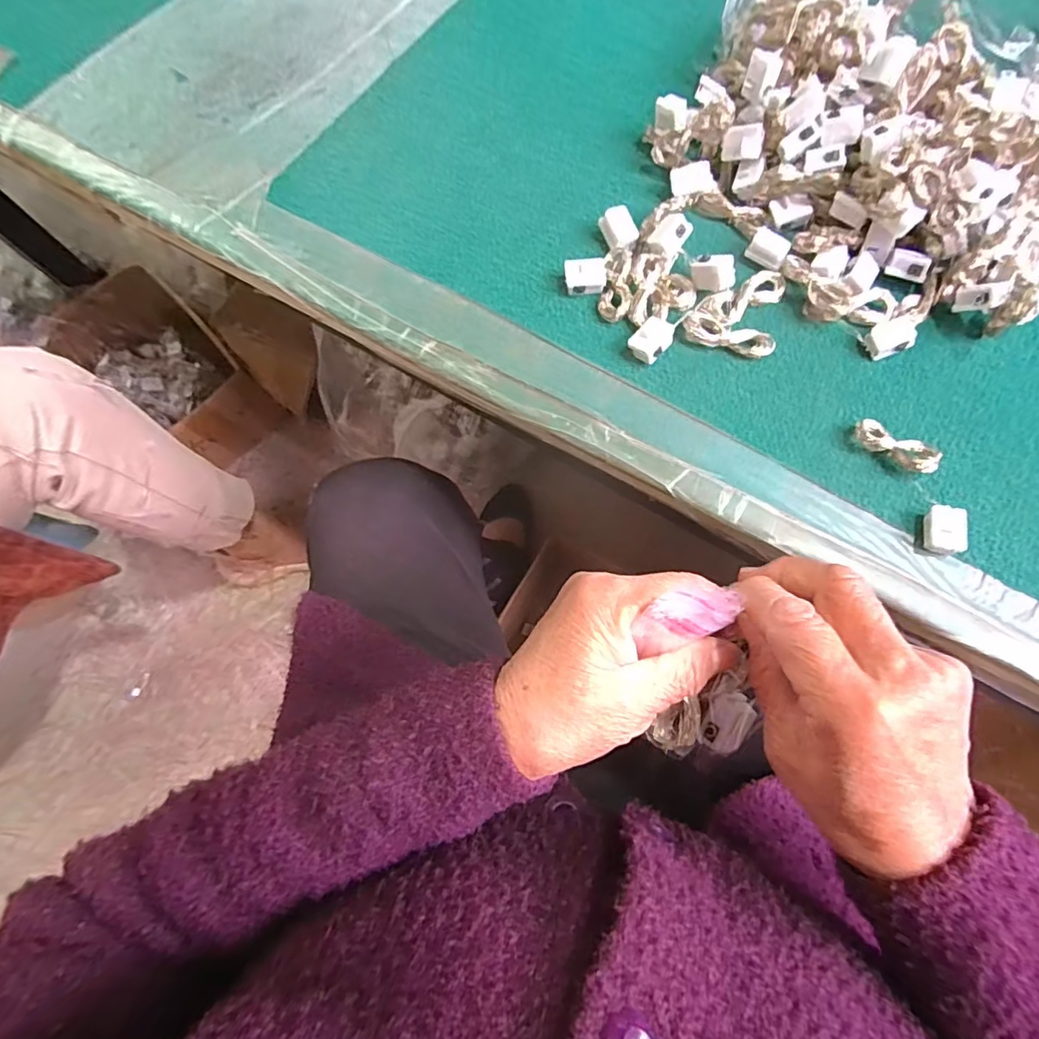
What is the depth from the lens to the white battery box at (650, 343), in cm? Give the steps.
Edge pixels: (668, 322), (634, 359)
Real size across the view ≈ 3.4 cm
Apparent size = sqrt((668 - 634)^2 + (359 - 322)^2) = 50 px
Focal length ≈ 550 px
Depth = focal length * real size / apparent size = 550 * 3.4 / 50 = 37.4 cm
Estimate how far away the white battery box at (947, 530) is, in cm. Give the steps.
Edge pixels: (944, 504), (945, 556)
Real size across the view ≈ 3.2 cm
Apparent size = sqrt((945 - 944)^2 + (556 - 504)^2) = 52 px
Depth = focal length * real size / apparent size = 550 * 3.2 / 52 = 33.8 cm
